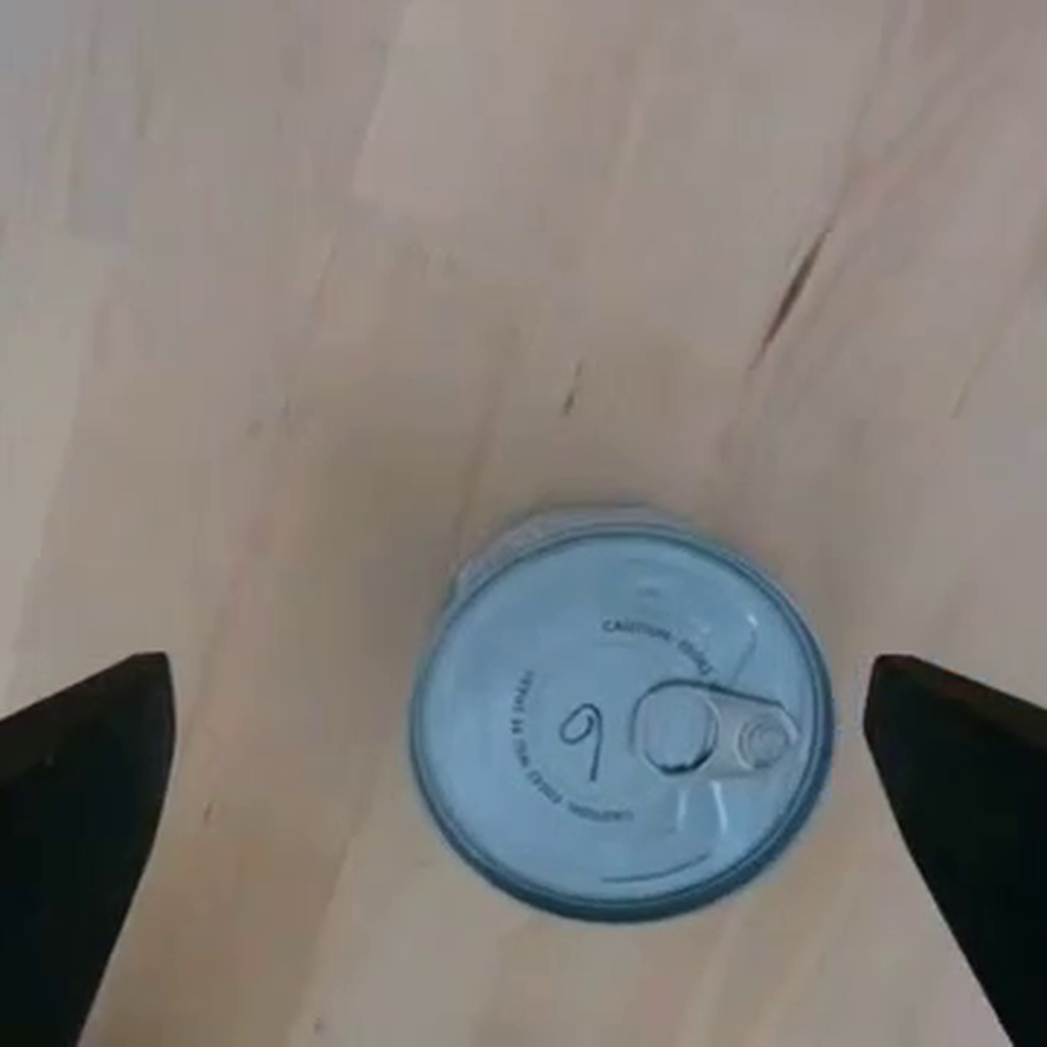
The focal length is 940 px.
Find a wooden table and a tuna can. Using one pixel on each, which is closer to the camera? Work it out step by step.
Wooden table: at (65, 350), depth ≈ 21.5 cm
Tuna can: at (623, 713), depth ≈ 18.5 cm
Compare the depths: 18.5 < 21.5
Answer: tuna can
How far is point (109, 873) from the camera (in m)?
0.091
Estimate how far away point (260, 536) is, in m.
0.221
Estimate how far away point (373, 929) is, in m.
0.239
